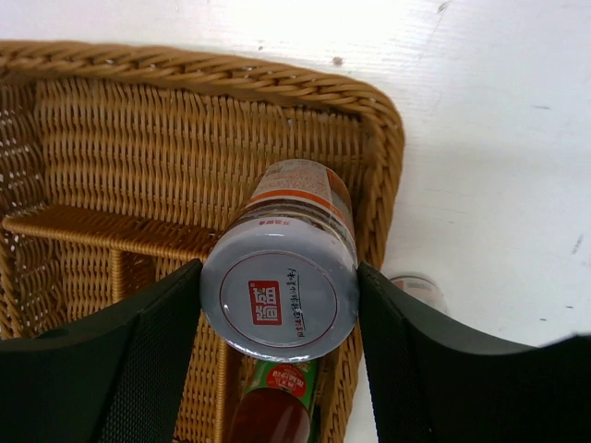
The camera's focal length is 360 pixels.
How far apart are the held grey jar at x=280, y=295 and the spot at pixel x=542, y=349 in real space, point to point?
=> roughly 9.6 centimeters
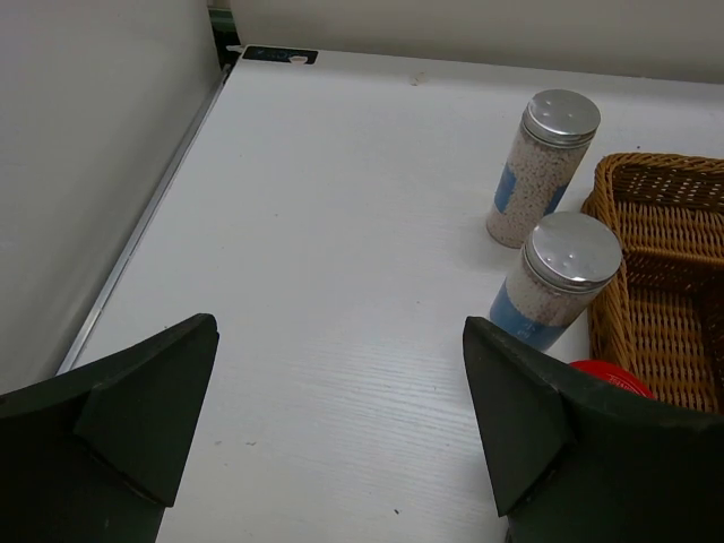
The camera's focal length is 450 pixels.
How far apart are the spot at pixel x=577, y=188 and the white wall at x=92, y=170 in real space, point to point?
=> roughly 53.1 centimeters
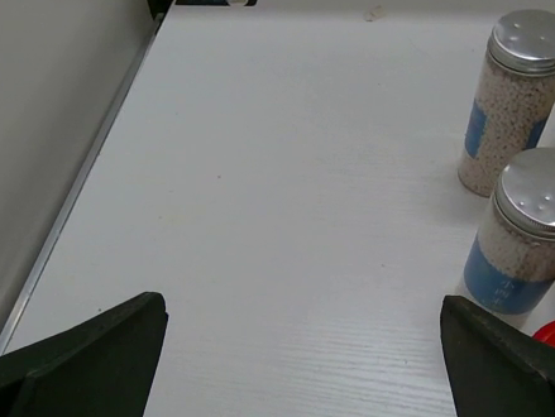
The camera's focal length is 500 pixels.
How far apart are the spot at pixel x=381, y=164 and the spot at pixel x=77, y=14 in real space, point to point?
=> roughly 37.4 centimeters
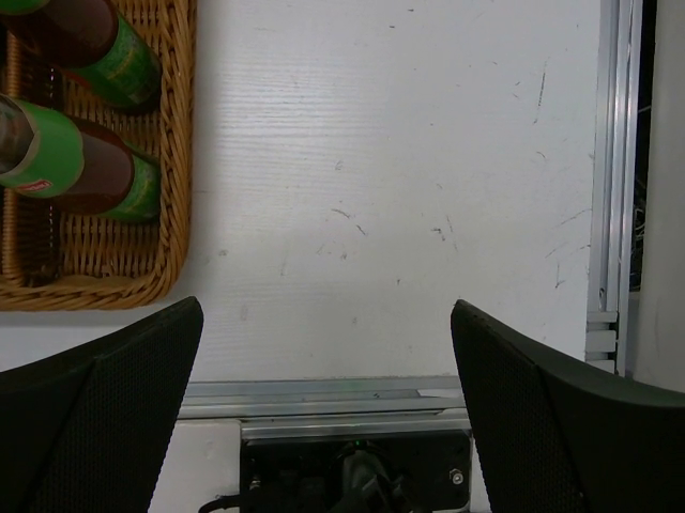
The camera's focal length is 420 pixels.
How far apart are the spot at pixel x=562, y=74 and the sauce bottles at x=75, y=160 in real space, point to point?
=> roughly 38.2 centimeters
